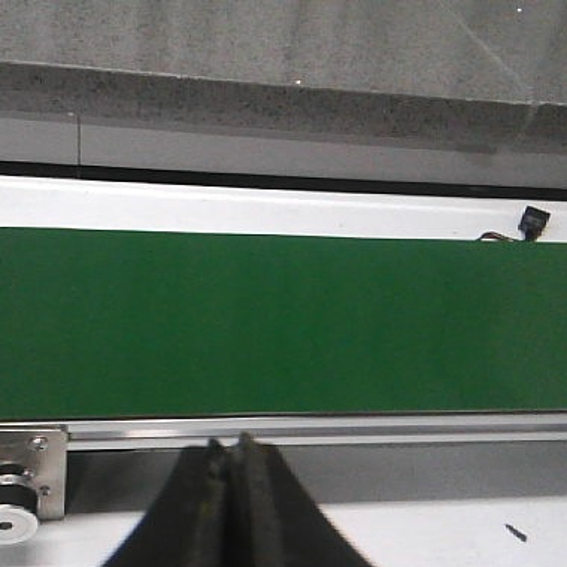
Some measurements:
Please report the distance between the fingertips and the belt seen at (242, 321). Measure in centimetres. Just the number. 28.8
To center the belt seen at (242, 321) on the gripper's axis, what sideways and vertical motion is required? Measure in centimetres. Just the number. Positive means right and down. 1.2, 6.6
